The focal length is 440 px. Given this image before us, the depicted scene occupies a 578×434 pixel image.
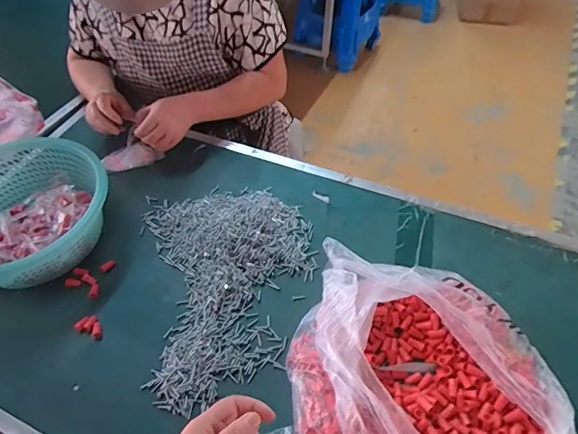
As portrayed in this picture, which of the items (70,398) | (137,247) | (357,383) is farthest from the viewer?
(137,247)

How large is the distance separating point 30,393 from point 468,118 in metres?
2.161

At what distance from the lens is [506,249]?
72.1 cm

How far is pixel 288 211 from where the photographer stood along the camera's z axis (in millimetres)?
765

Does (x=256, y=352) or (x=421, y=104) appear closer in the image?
(x=256, y=352)

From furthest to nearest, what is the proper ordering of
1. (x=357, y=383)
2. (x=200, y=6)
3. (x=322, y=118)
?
(x=322, y=118), (x=200, y=6), (x=357, y=383)

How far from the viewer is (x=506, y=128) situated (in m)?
2.136

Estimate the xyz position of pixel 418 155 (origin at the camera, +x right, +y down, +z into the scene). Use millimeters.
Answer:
(578, -274, 1980)

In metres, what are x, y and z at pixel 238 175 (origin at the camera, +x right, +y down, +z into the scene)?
(-0.097, -0.079, 0.828)

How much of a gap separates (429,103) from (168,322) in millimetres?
1996

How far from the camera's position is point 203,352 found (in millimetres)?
597

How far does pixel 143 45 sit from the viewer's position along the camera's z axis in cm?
87.2

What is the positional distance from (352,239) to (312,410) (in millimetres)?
301

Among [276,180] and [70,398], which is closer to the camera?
[70,398]

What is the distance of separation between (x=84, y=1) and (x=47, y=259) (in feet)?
1.904

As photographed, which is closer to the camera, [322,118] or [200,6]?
[200,6]

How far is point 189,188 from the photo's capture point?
80.1cm

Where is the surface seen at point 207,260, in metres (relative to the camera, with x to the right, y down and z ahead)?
(-0.130, 0.069, 0.687)

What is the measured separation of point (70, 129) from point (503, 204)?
157.8 cm

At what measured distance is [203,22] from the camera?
82.8 centimetres

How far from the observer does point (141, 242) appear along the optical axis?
72.1cm

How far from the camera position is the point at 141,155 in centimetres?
84.3

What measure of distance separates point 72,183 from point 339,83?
1832 mm
